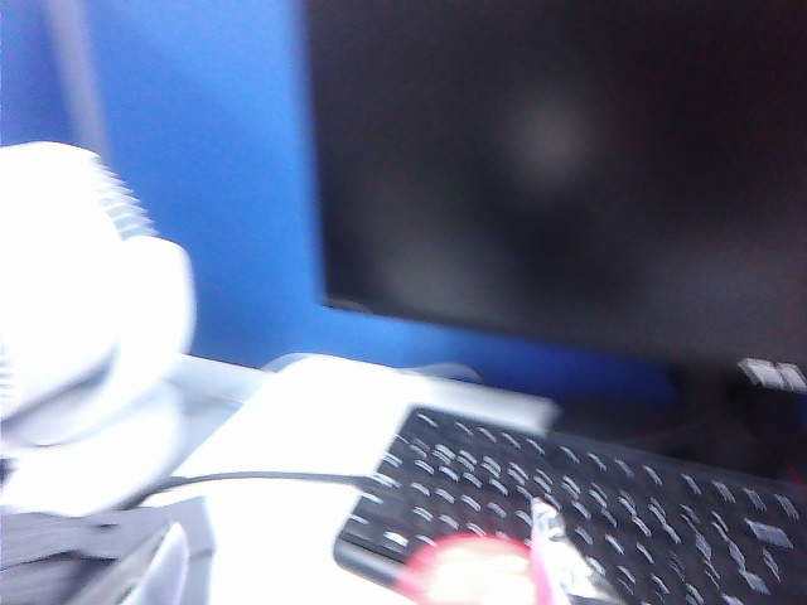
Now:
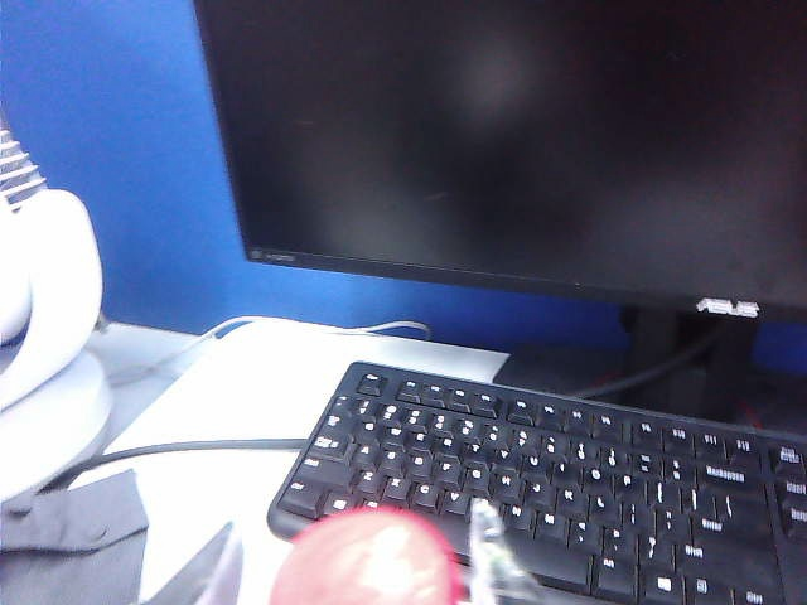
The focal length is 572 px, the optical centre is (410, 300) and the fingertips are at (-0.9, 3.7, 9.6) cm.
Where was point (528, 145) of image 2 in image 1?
[583, 209]
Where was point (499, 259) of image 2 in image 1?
[552, 313]
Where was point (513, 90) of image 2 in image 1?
[571, 159]
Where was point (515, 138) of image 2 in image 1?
[570, 202]
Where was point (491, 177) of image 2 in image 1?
[546, 237]
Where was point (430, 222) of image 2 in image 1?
[488, 276]
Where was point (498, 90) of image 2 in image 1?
[557, 158]
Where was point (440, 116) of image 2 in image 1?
[502, 180]
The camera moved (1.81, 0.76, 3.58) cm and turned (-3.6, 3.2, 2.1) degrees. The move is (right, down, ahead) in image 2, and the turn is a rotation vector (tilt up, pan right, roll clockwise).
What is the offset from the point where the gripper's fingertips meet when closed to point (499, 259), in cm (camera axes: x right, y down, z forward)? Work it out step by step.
Same point in image 1: (552, 313)
Lens distortion: small
With the camera's turn undone = (552, 313) rotated by (3.6, -3.2, -2.1) degrees = (518, 273)
Parallax in x = 518 - 499 = 19 px
Pixels from centre = 518 - 410 = 108 px
Depth = (focal length × move right - pixels from centre × move ahead) / parallax = (572 × 1.81 - 108 × 3.58) / 19 = (1035.32 - 386.64) / 19 = 648.68 / 19 = 34.1 cm
Right of the camera = (x - centre x) × depth / focal length = (499 - 410) × 34.1 / 572 = 5.3 cm
Down from the camera = (y - centre y) × depth / focal length = (259 - 300) × 34.1 / 572 = -2.4 cm
From the fingertips = (right, down, depth) - fingertips = (5.3, -2.4, 34.1) - (-0.9, 3.7, 9.6) = (6.2, -6.1, 24.5) cm
Would the fingertips close on that exact spot? no
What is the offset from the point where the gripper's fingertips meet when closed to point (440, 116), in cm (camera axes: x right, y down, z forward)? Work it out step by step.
Same point in image 1: (502, 180)
Lens distortion: small
With the camera's turn undone = (502, 180) rotated by (3.6, -3.2, -2.1) degrees = (466, 140)
Parallax in x = 466 - 440 = 26 px
Pixels from centre = 466 - 410 = 56 px
Depth = (focal length × move right - pixels from centre × move ahead) / parallax = (572 × 1.81 - 56 × 3.58) / 26 = (1035.32 - 200.48) / 26 = 834.84 / 26 = 32.1 cm
Right of the camera = (x - centre x) × depth / focal length = (440 - 410) × 32.1 / 572 = 1.7 cm
Down from the camera = (y - centre y) × depth / focal length = (116 - 300) × 32.1 / 572 = -10.3 cm
From the fingertips = (right, down, depth) - fingertips = (1.7, -10.3, 32.1) - (-0.9, 3.7, 9.6) = (2.6, -14.0, 22.5) cm
Would the fingertips close on that exact spot? no
